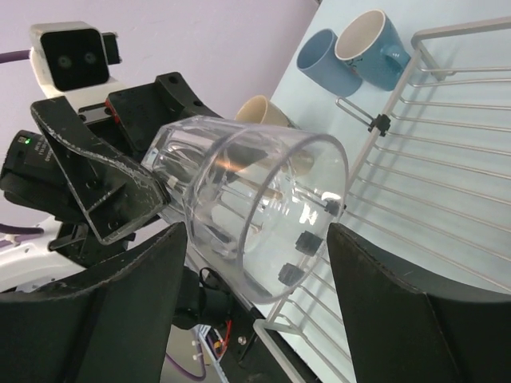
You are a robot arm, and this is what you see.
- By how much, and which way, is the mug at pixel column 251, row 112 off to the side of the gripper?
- 0.5 inches to the left or so.
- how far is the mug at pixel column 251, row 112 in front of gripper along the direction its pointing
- That'd be 14.5 inches.
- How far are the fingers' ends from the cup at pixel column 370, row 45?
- I'd put it at 14.5 inches.
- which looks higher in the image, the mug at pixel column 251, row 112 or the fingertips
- The mug at pixel column 251, row 112 is higher in the image.
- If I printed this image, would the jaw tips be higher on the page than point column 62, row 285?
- Yes.
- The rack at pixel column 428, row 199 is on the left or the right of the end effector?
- Right, that's it.
